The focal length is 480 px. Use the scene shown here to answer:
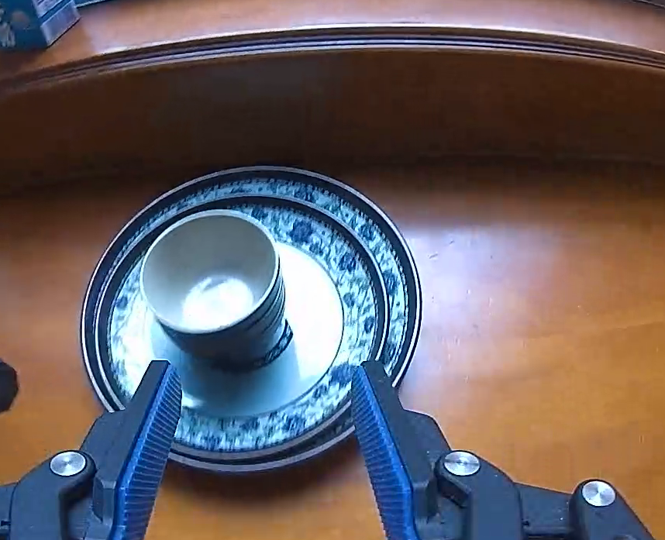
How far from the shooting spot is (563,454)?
0.669ft

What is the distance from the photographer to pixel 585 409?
21.4 cm

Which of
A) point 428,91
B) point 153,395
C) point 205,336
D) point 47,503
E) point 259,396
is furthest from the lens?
point 428,91

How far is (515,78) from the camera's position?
23.9 centimetres

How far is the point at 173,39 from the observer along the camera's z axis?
0.236m

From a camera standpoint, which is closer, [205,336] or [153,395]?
[153,395]

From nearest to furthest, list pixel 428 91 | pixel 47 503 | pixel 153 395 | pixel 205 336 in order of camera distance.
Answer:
pixel 47 503 < pixel 153 395 < pixel 205 336 < pixel 428 91

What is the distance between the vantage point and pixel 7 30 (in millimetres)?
240

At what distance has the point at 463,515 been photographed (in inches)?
2.84

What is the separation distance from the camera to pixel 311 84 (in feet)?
0.824

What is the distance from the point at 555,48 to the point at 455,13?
61 millimetres

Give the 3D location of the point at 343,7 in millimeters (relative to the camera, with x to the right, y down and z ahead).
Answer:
(10, -148, 243)

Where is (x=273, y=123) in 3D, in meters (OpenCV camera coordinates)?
(-0.034, -0.087, 0.274)

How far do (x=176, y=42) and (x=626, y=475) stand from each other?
0.335 metres

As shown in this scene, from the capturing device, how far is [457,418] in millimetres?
217

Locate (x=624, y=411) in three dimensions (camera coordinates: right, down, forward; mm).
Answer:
(156, 75, 211)

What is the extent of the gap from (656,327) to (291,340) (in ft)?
0.691

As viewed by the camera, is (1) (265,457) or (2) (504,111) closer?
(1) (265,457)

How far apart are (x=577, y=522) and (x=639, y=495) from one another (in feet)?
0.590

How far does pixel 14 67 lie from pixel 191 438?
25.8 cm

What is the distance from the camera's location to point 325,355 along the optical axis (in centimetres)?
21.8

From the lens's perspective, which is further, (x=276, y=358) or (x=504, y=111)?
(x=504, y=111)

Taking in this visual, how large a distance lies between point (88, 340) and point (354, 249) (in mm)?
143
